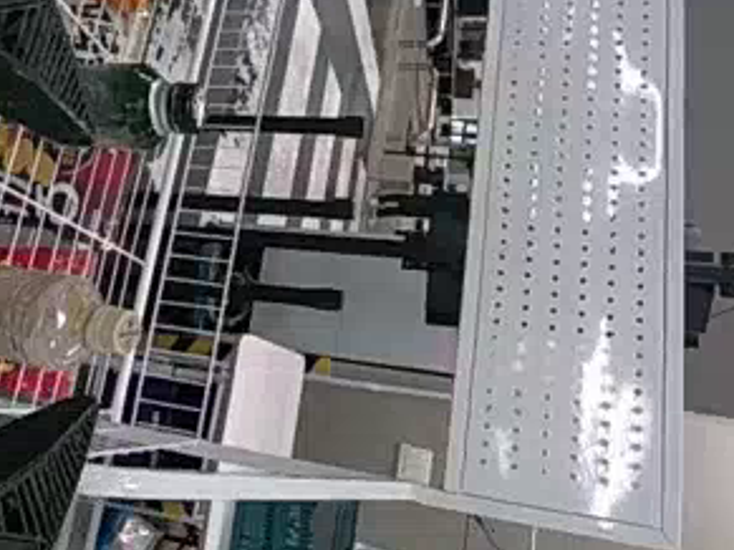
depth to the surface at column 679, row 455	0.49 metres
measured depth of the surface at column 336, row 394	2.22 metres
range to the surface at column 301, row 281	2.38 metres
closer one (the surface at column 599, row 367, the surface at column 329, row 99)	the surface at column 599, row 367
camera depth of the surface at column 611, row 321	0.53 metres
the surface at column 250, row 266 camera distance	2.42 metres
